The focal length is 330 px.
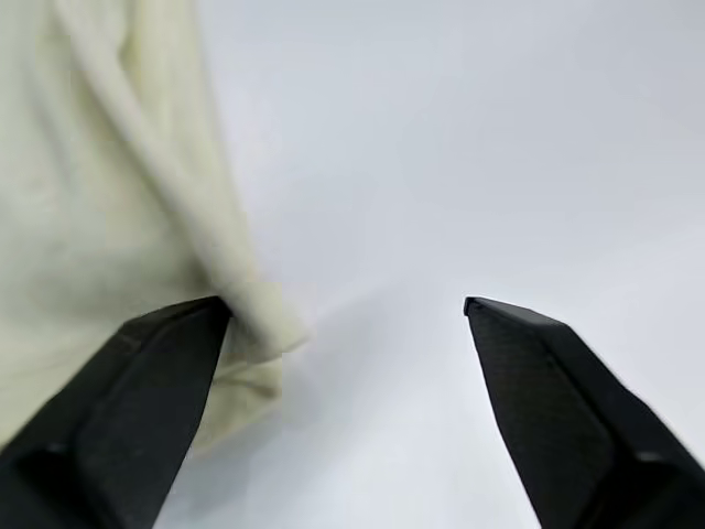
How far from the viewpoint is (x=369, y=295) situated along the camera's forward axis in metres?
0.14

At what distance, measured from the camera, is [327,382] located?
125mm

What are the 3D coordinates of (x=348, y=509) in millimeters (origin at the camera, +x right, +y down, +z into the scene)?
(-1, 81, 119)

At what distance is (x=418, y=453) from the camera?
0.412 ft

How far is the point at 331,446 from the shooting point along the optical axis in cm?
12.3

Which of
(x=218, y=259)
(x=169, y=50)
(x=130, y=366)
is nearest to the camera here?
(x=130, y=366)

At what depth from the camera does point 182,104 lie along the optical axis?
13.5cm

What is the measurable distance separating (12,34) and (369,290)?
0.579ft

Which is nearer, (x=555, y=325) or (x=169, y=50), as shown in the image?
(x=555, y=325)

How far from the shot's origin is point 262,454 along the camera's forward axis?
11.8 cm

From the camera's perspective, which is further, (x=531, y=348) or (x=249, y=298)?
(x=249, y=298)

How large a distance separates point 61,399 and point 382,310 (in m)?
0.10

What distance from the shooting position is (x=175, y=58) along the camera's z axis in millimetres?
140

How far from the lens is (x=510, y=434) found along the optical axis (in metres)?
0.08

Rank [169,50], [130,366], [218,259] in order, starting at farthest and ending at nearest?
[169,50], [218,259], [130,366]

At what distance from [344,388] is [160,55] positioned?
0.508 feet

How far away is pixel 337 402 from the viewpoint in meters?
0.12

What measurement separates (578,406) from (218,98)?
16.6cm

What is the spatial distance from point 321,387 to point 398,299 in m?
0.05

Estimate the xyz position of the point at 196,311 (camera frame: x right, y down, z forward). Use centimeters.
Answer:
(-3.7, 0.7, 8.1)

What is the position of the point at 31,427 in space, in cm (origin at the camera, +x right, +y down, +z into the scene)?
(-4.8, 2.2, 5.0)

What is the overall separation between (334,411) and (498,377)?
64 millimetres

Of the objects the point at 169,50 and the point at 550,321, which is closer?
the point at 550,321
